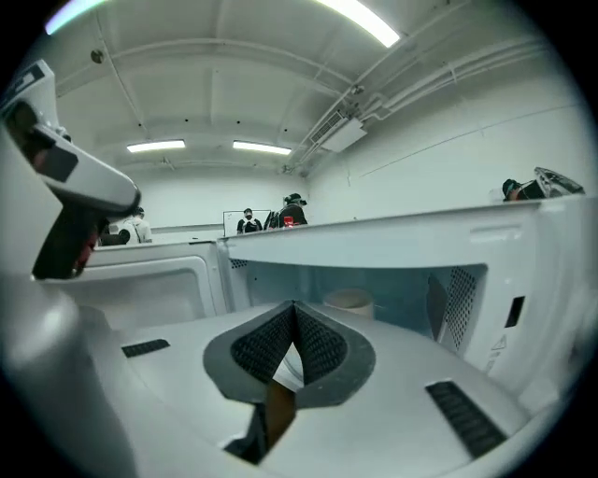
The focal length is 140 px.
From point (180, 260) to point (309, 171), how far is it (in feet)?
15.00

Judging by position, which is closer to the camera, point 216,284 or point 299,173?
point 216,284

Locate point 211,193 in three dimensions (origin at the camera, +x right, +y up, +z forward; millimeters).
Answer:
(-2278, 1113, 3274)

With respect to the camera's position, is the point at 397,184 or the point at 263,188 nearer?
the point at 397,184

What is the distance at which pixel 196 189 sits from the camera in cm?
310.1

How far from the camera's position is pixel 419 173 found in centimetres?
162.6

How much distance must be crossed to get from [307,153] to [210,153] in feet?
7.94

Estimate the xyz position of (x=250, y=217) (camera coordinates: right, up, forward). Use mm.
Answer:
(-986, 376, 2807)

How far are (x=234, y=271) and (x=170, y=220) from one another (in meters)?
4.12

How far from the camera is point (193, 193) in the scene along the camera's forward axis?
3076 mm

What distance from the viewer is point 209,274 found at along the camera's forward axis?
188 mm

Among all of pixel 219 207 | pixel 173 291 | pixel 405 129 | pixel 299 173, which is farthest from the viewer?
pixel 299 173

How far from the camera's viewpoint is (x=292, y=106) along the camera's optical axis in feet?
6.83

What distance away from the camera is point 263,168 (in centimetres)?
385.5

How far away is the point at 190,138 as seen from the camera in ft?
7.07

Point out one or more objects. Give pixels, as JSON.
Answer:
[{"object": "pale cup", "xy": [351, 300]}, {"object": "microwave", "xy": [401, 246]}]

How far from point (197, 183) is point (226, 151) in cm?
112.1

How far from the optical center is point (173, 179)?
9.240 ft
